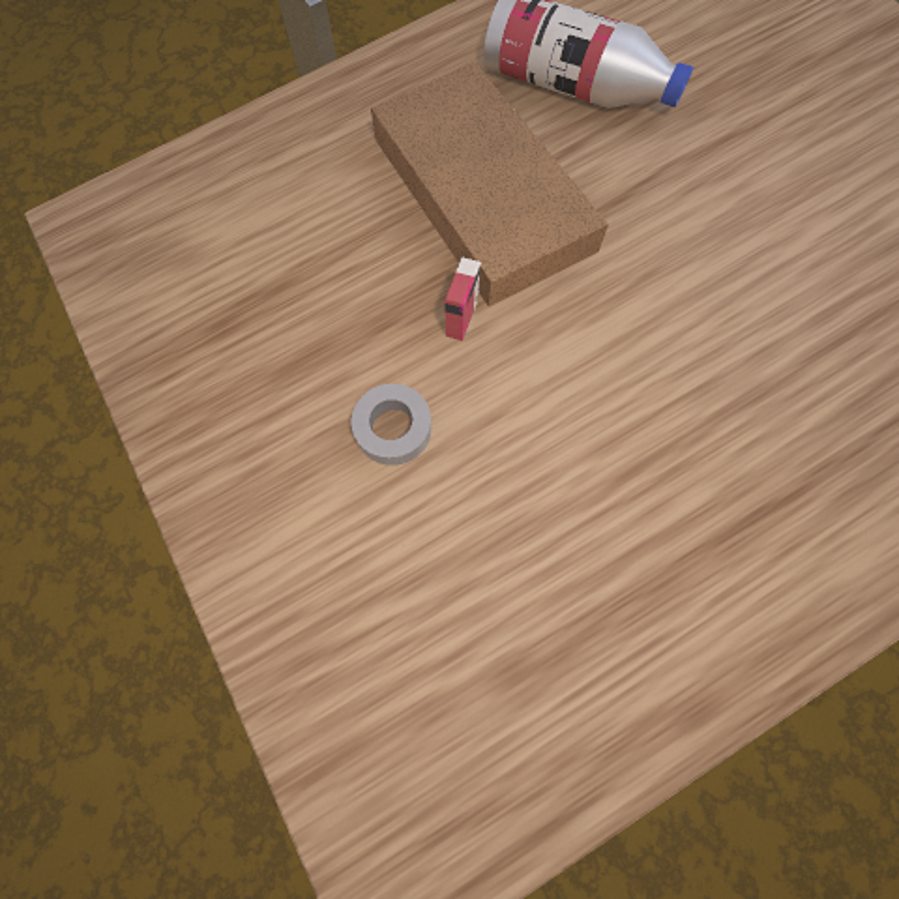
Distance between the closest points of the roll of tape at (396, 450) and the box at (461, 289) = 5.9 cm
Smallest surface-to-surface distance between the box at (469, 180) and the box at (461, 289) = 0.5 cm
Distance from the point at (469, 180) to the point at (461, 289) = 11.7 cm
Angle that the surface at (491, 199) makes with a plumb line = 90 deg
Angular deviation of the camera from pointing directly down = 19 deg
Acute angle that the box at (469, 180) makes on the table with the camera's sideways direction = 61 deg
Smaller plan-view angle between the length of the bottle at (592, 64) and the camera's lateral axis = 28 deg
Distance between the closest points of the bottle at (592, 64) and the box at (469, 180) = 1.7 cm
